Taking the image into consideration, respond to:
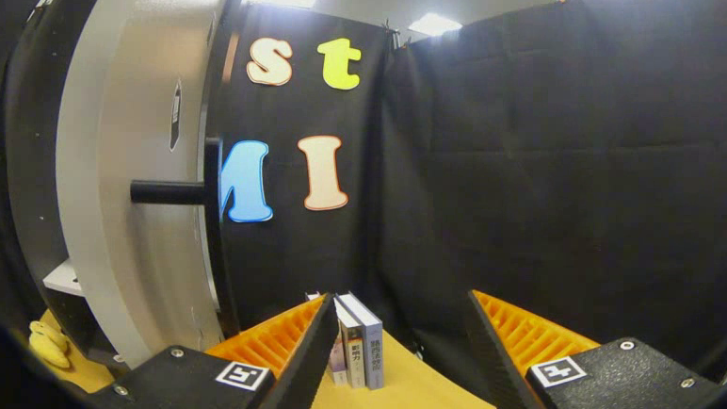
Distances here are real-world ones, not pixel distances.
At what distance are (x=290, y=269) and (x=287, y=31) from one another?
46.25 inches

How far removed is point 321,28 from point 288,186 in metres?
0.87

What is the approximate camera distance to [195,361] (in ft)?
0.27

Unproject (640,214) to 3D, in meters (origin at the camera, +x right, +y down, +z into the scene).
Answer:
(0.741, 0.064, 0.589)

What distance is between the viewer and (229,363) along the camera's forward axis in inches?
3.35

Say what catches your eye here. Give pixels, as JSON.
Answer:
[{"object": "cabinet door", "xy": [124, 191]}]

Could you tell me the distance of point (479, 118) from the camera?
3.230 feet

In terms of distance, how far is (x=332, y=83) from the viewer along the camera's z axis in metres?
1.27

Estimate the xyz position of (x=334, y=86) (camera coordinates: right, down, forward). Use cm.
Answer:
(-14.1, -59.5, 127.6)

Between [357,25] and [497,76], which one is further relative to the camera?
[357,25]

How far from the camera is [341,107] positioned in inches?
50.69

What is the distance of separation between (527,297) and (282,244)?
89.9cm

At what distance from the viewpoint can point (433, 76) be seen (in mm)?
1145

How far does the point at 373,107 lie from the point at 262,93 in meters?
0.51

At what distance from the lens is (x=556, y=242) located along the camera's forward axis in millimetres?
783

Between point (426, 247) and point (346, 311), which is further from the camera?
point (426, 247)

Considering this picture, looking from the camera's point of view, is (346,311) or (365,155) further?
(365,155)

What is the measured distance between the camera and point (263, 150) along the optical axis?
3.736 feet
